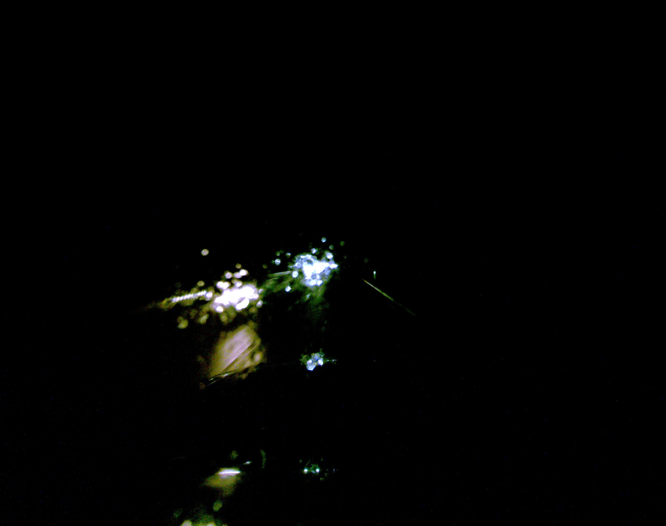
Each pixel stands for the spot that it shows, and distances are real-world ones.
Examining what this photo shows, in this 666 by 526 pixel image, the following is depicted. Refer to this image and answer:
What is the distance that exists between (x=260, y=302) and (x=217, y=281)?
67.6 inches

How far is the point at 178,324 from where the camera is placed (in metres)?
6.59

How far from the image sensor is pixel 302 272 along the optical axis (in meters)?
34.1

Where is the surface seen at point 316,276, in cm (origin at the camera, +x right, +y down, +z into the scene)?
(-287, 199, 3431)

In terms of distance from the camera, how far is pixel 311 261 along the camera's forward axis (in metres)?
34.5

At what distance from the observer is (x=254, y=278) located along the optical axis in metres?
8.94

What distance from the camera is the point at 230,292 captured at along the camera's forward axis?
7993mm

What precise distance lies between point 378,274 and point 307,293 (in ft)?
40.2

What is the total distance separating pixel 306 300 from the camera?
33.1ft

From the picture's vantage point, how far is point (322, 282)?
19.4 meters

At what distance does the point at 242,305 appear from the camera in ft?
26.4

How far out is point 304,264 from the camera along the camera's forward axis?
1342 inches

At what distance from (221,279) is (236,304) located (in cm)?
95

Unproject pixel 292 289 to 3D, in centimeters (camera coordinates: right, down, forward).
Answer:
(-281, 168, 1549)

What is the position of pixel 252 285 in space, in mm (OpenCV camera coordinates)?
(-2887, 825, 8482)
